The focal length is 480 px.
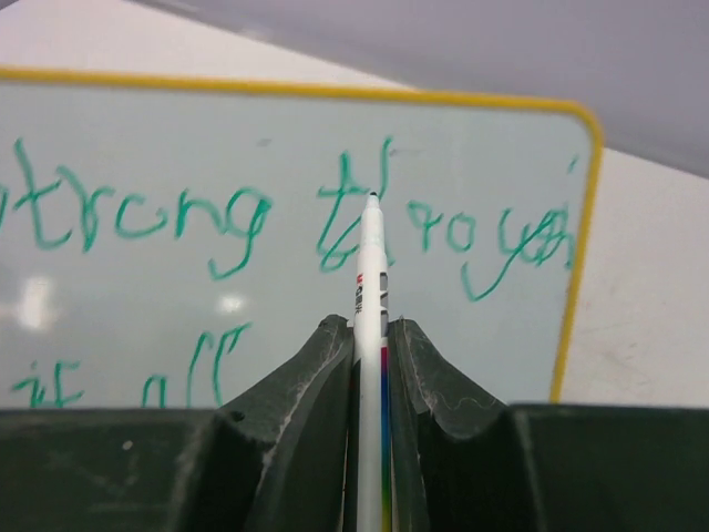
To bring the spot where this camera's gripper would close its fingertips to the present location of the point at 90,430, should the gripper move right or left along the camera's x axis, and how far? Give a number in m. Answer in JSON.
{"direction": "left", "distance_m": 0.022}

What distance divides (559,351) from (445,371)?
0.713 feet

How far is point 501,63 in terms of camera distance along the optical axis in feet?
2.11

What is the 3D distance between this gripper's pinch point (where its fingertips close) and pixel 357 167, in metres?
0.11

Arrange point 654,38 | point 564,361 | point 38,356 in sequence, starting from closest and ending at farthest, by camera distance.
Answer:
1. point 38,356
2. point 564,361
3. point 654,38

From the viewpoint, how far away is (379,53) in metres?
0.70

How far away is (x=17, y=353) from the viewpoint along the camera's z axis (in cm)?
25.6

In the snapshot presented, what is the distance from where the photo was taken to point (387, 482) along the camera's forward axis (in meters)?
0.10

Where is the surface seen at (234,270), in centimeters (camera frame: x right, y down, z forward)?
(-6.2, 0.3, 25.2)

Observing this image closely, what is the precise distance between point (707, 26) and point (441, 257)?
52.1cm

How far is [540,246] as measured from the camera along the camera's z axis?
10.21 inches

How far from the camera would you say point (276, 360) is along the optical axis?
269 millimetres

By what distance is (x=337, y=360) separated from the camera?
0.332 feet

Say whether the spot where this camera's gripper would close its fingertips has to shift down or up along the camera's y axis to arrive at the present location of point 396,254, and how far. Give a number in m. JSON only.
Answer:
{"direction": "up", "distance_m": 0.024}

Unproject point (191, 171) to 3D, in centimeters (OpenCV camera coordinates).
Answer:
(-7.9, -4.6, 23.6)

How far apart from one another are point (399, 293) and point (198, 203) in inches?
4.45

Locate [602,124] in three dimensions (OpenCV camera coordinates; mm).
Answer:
(349, -199, 657)

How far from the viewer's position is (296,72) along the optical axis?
0.68 meters

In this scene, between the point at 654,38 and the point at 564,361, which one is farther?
the point at 654,38

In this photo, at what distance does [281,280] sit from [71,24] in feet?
2.17

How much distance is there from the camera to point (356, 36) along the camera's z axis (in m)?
0.69

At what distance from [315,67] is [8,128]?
523mm

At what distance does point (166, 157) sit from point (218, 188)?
0.03m

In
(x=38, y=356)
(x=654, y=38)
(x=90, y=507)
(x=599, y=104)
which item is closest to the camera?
(x=90, y=507)

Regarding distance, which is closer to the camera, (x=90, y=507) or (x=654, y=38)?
(x=90, y=507)

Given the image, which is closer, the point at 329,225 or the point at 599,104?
the point at 329,225

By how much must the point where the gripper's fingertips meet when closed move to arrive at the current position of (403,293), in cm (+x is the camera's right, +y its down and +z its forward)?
(2.2, -0.3, 11.3)
